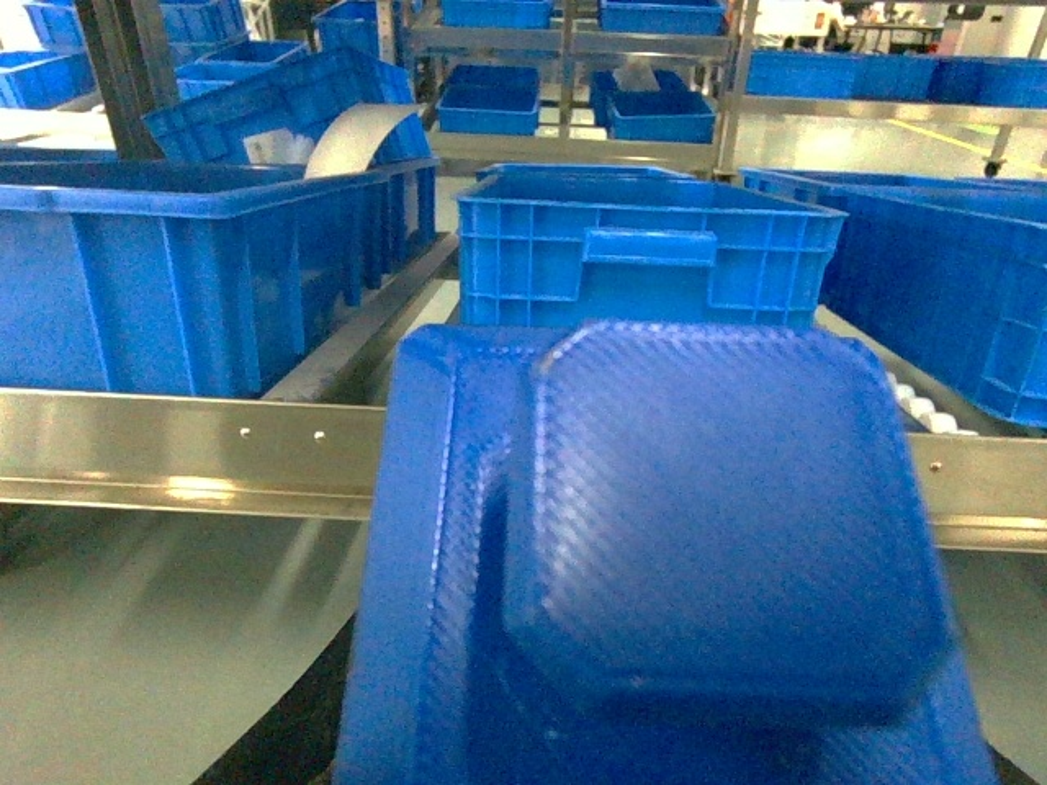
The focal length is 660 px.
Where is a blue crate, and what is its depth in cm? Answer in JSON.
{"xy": [568, 246], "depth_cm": 52.3}
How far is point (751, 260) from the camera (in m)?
0.53
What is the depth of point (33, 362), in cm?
49.5
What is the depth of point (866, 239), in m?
0.80
